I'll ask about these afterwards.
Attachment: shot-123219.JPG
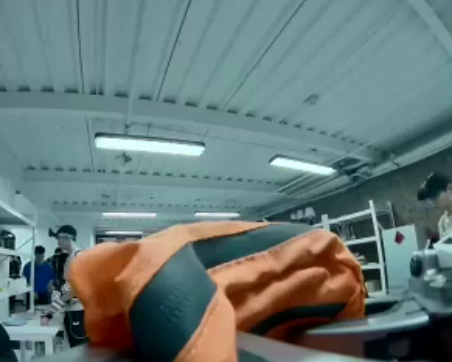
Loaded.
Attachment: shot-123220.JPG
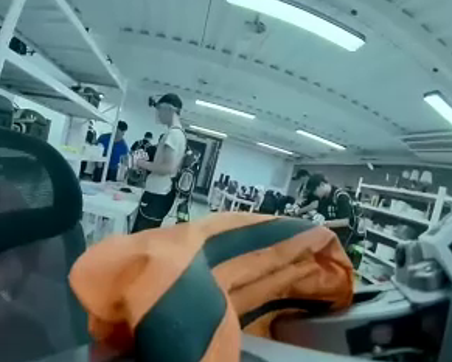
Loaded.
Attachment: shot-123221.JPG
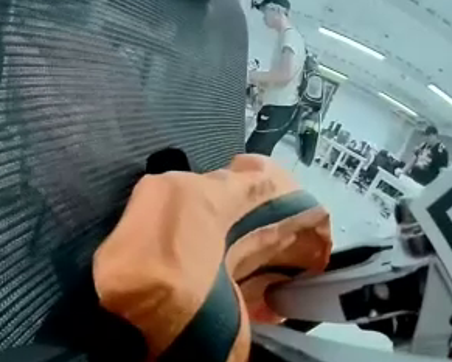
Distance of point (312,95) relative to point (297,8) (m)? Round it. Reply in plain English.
Best guess: 3.8 m.
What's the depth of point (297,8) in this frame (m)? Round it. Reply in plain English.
About 4.2 m.
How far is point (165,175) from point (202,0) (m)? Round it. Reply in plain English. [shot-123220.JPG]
About 2.0 m.
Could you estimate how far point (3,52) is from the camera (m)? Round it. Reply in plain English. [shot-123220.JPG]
The camera is 0.6 m from point (3,52).
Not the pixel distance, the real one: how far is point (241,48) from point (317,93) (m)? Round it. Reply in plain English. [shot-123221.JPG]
About 1.5 m, straight-line.
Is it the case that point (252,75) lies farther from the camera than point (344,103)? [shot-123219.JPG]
No.
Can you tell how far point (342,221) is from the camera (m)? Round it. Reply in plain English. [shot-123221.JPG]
Approximately 3.0 m.
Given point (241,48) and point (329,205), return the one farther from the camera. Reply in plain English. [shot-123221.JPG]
point (329,205)
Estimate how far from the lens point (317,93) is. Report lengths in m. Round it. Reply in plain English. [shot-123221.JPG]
About 1.6 m from the camera.
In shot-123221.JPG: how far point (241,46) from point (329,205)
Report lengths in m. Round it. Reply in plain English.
The distance is about 3.4 m.
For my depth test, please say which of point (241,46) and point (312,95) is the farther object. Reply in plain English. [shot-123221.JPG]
Point (312,95) is more distant.
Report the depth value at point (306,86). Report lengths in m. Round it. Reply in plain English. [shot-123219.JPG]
That's 2.5 m.
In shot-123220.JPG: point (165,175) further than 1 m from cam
Yes.
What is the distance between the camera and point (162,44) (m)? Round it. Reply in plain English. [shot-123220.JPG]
That's 3.2 m.
